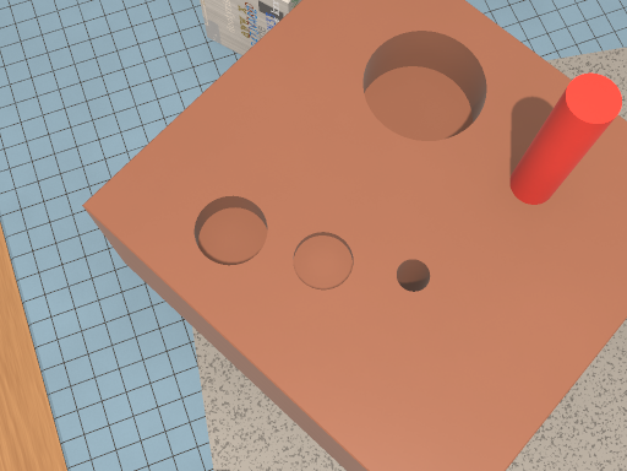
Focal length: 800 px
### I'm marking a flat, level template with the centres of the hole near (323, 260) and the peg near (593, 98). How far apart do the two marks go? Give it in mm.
86

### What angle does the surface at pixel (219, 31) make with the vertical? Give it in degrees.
0

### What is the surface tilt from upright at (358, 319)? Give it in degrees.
90

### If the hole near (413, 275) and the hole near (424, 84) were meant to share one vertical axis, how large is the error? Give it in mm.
79

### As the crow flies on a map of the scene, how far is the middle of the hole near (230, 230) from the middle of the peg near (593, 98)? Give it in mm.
116

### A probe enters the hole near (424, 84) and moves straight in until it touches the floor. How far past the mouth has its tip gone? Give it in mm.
28

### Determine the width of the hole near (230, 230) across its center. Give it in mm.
27

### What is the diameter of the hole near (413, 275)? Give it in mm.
12

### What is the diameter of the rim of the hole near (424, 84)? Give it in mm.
49

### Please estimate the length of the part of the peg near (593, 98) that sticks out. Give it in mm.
69

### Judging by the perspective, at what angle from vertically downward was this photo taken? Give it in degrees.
18

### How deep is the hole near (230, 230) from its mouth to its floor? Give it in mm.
13

